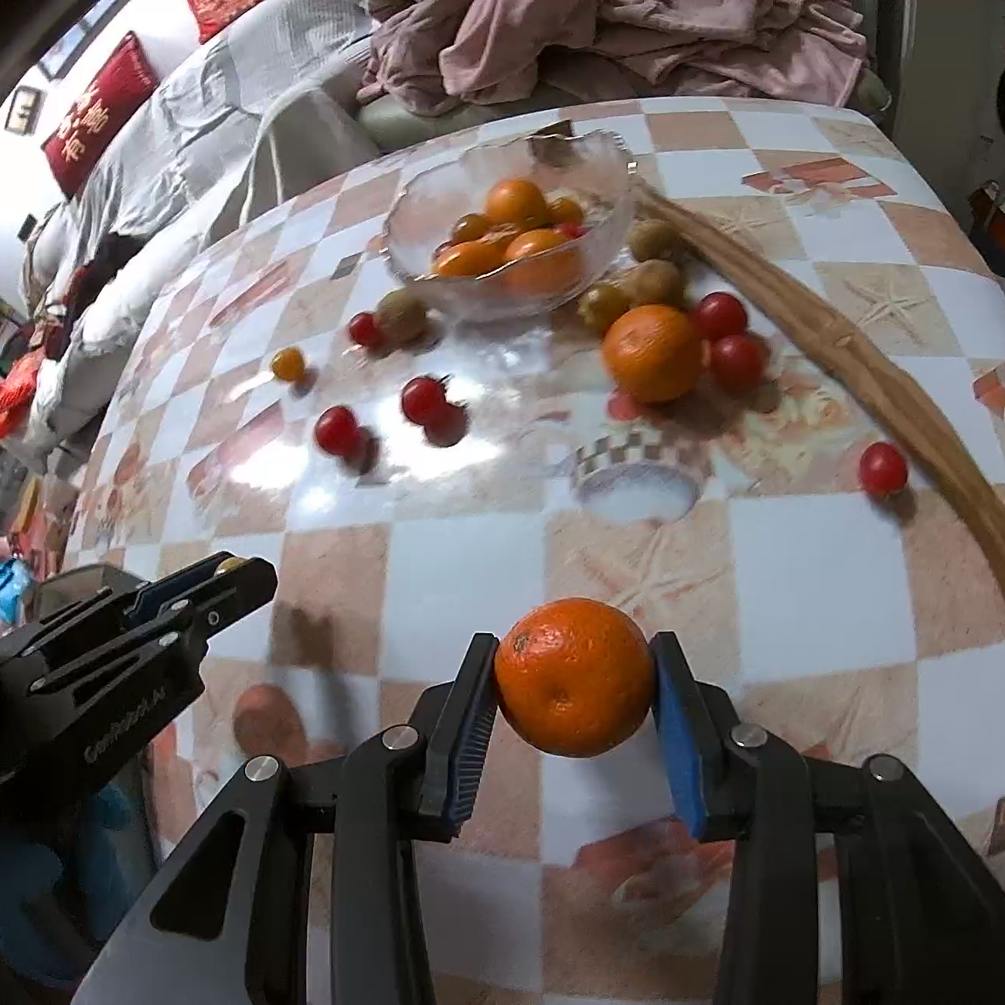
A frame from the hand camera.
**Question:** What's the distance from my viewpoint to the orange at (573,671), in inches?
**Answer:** The camera is 3.8 inches from the orange at (573,671).

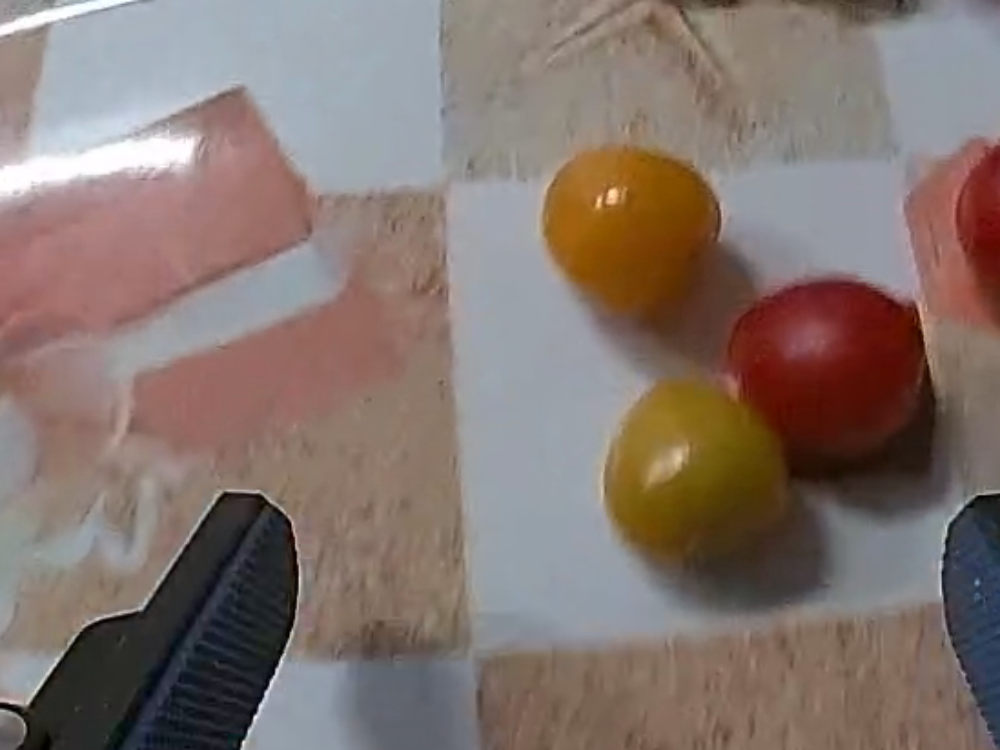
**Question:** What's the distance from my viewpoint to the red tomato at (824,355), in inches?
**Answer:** The camera is 5.1 inches from the red tomato at (824,355).

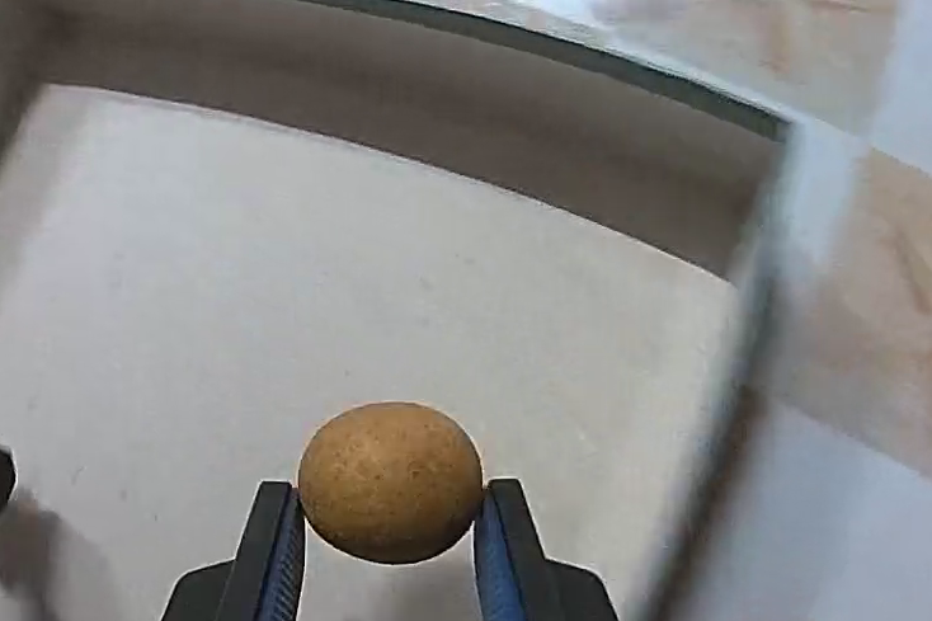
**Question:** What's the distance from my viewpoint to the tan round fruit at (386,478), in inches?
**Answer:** The camera is 4.3 inches from the tan round fruit at (386,478).

